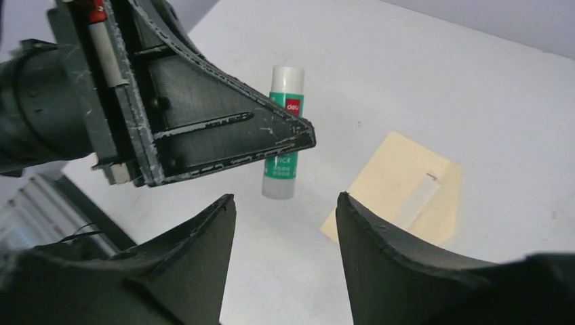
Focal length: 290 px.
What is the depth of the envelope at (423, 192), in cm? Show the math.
True span ≈ 15.4 cm
Opposite edges: (368, 163), (456, 210)
Span in the image = √((456 - 368)² + (210 - 163)²) = 100 px
Distance = focal length × true span / span in the image = 290 × 15.4 / 100 = 44.7 cm
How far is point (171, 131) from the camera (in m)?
0.14
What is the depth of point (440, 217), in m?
0.45
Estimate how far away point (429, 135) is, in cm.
50.6
